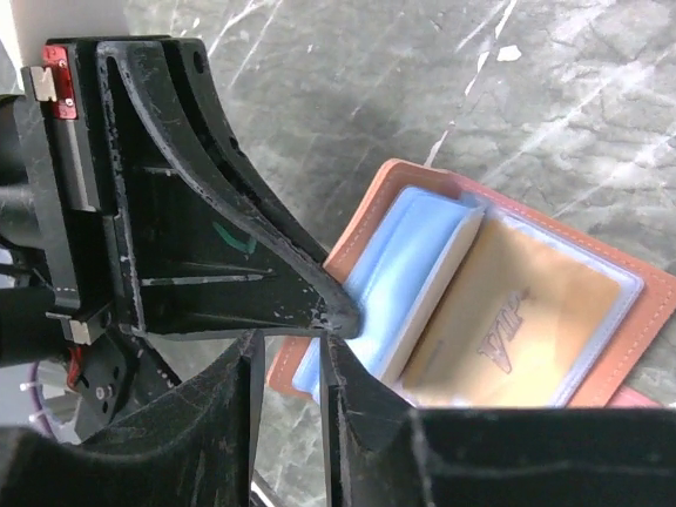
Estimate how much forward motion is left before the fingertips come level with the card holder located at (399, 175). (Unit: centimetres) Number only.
5.3
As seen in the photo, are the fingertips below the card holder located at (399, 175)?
yes
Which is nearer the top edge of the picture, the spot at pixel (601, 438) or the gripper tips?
the gripper tips
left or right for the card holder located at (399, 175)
right
